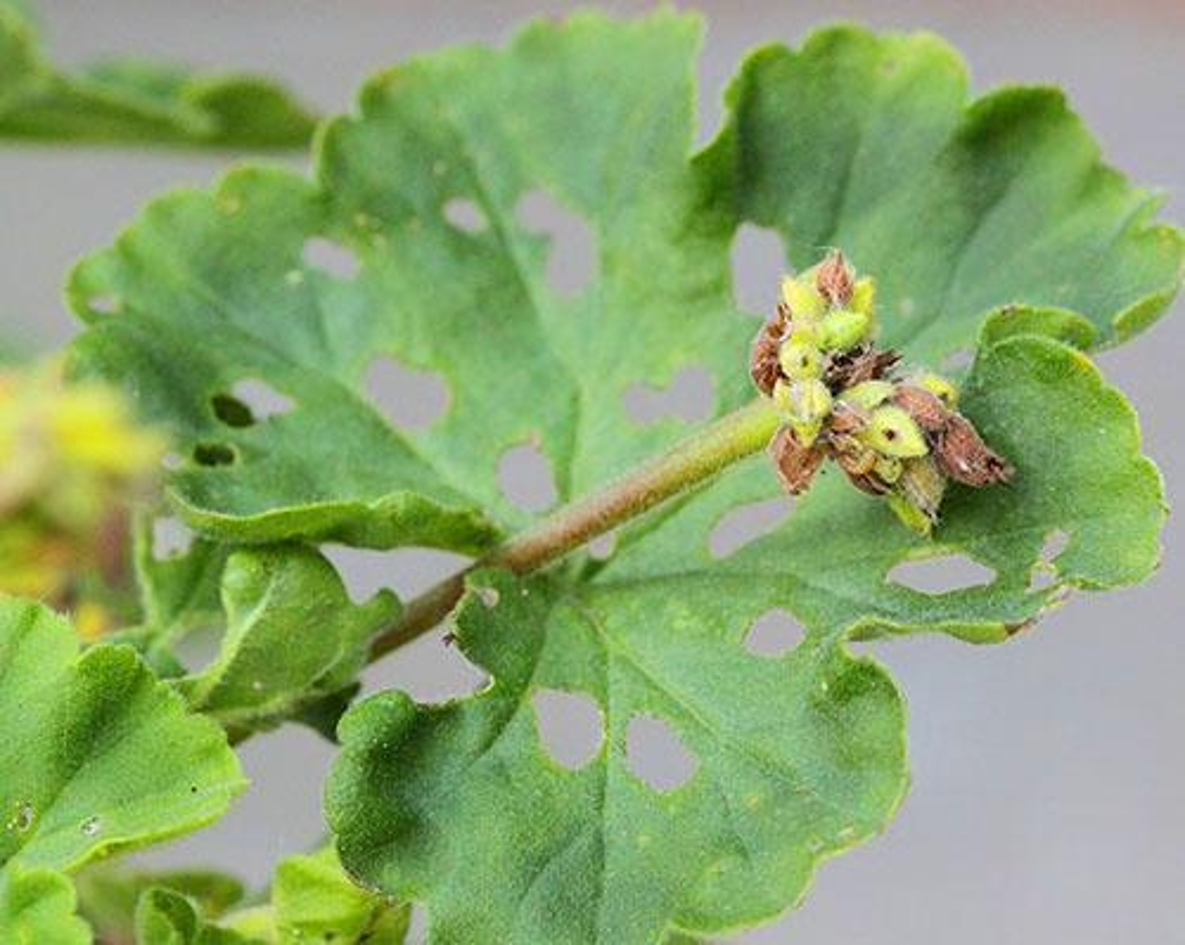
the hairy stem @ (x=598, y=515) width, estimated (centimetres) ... 0.3
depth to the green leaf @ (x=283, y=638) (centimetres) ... 23.8
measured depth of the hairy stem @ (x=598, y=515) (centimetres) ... 23.8
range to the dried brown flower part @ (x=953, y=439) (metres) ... 0.221
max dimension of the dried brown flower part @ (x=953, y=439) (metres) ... 0.010
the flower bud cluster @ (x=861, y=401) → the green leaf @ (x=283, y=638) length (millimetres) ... 50
